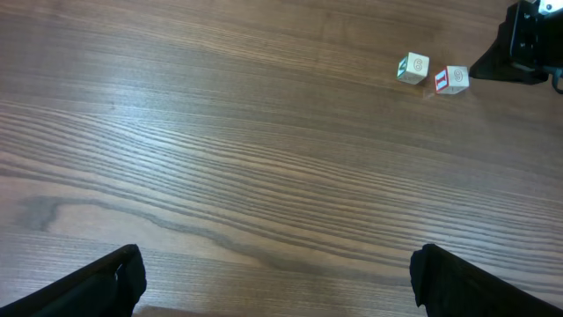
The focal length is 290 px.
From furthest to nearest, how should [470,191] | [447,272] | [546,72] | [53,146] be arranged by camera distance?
[470,191]
[53,146]
[546,72]
[447,272]

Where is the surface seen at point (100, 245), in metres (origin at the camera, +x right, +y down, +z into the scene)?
(-0.219, 0.104, 0.343)

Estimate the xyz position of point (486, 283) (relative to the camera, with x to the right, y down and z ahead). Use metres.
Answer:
(0.049, 0.030, 0.067)

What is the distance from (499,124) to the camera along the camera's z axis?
0.42m

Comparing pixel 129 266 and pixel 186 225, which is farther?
pixel 186 225

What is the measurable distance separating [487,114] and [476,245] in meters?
0.19

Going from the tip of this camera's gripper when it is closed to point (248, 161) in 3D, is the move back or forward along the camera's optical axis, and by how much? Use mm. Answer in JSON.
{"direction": "forward", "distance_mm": 280}

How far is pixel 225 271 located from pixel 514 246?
15.40 inches

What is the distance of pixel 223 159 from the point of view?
0.37m

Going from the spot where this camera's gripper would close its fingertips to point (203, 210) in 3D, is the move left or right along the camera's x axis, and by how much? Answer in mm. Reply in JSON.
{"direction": "left", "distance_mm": 98}

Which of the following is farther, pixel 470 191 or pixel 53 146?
pixel 470 191

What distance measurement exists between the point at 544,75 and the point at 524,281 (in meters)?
0.27

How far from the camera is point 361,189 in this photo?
383mm

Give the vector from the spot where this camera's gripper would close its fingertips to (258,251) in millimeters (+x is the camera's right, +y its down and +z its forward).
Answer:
(-29, 82, 262)

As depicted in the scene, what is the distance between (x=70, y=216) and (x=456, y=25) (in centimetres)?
60.5

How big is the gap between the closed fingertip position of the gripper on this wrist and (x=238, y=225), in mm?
275

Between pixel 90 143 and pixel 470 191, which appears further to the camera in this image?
pixel 470 191

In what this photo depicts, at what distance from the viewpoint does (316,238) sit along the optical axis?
36.7cm

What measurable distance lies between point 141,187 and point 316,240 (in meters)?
0.23

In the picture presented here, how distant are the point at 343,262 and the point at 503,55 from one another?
0.30 meters

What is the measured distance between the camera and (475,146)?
1.339 ft

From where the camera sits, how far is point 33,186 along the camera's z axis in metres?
0.35

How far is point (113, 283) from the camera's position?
0.08 m

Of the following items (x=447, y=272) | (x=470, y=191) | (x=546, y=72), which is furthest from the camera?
(x=470, y=191)

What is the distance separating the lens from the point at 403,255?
373mm

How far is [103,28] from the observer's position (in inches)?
15.25

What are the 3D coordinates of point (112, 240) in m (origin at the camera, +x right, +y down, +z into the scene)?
(-0.206, 0.099, 0.345)
